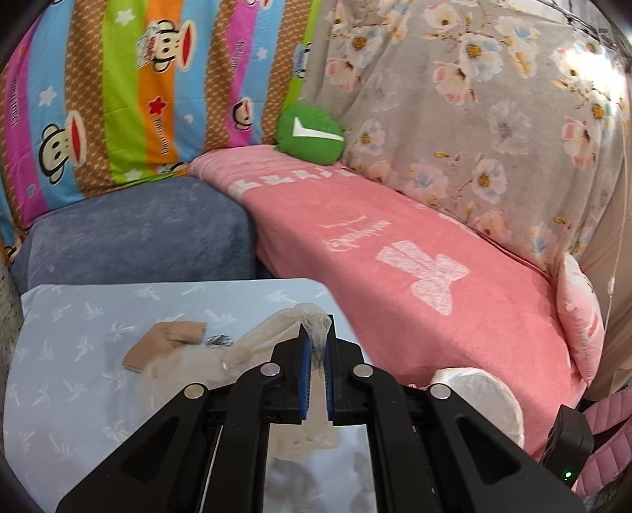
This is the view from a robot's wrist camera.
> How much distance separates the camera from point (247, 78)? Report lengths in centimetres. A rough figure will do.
Around 78 cm.
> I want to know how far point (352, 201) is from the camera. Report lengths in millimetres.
Around 823 mm.
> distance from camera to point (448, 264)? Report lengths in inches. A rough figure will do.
Around 24 in.
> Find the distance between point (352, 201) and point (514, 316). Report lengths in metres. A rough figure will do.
Around 0.63 m.
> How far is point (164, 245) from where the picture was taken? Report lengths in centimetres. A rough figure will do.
Around 55 cm.
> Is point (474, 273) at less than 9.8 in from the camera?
No.
